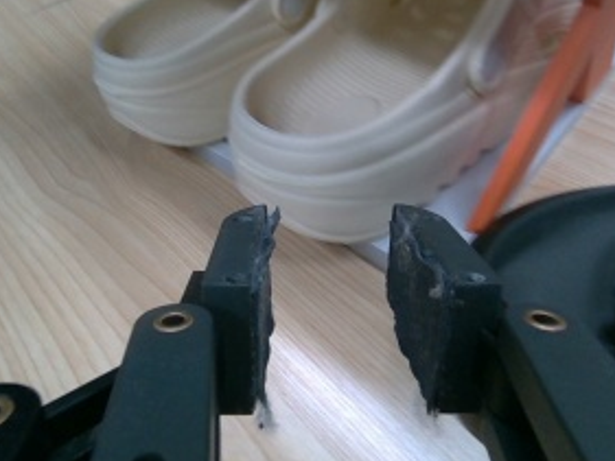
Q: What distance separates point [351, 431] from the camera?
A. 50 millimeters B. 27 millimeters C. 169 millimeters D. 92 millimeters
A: C
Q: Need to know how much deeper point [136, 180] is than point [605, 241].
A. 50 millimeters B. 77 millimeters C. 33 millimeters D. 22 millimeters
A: B
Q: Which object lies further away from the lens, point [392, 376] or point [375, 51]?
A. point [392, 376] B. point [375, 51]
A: B
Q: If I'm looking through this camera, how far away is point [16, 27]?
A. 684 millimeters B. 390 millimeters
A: B
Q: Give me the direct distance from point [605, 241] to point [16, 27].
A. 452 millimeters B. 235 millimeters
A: A
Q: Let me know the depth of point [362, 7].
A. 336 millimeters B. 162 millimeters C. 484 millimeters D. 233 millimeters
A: D
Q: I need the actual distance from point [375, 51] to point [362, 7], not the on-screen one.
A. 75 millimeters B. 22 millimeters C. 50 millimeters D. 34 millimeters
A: B
